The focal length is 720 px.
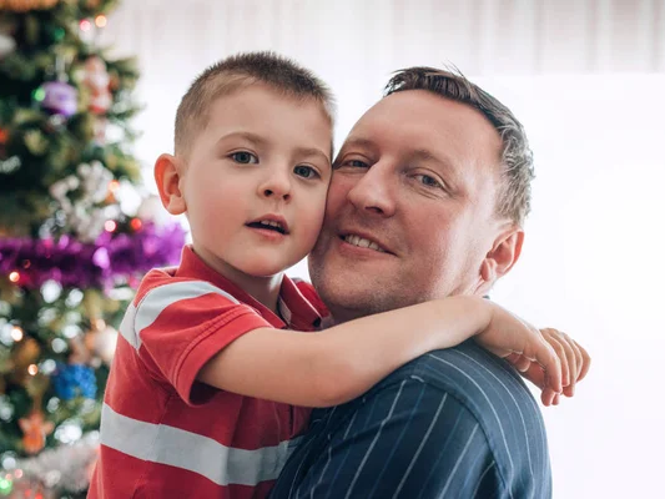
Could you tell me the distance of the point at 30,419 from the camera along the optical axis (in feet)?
8.99

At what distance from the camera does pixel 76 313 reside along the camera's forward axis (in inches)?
110

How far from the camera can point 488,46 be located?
12.4ft

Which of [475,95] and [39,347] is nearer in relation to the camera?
[475,95]

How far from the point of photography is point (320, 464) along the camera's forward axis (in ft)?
3.21

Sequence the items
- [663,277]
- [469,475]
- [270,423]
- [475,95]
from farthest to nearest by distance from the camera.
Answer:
[663,277], [475,95], [270,423], [469,475]

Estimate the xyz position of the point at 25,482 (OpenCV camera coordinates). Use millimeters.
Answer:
(-1135, 861, 2656)

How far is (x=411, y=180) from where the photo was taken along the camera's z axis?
139 cm

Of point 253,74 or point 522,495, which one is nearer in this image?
point 522,495

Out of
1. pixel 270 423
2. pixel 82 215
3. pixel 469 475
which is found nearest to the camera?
pixel 469 475

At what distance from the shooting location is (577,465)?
12.1 feet

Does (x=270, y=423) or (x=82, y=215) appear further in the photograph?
(x=82, y=215)

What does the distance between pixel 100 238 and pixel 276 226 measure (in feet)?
5.45

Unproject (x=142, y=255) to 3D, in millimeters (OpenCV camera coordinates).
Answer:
(-726, 21, 2755)

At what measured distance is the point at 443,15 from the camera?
3.83 meters

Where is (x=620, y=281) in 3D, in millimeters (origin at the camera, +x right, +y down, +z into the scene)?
(1446, 160, 3660)

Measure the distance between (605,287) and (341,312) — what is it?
264cm

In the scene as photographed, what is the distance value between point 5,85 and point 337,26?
1827 millimetres

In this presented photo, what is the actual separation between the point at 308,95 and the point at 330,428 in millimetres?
601

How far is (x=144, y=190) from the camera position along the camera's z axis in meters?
3.20

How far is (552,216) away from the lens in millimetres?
3714

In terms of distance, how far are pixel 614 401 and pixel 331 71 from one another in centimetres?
225

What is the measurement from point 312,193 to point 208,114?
0.23 meters
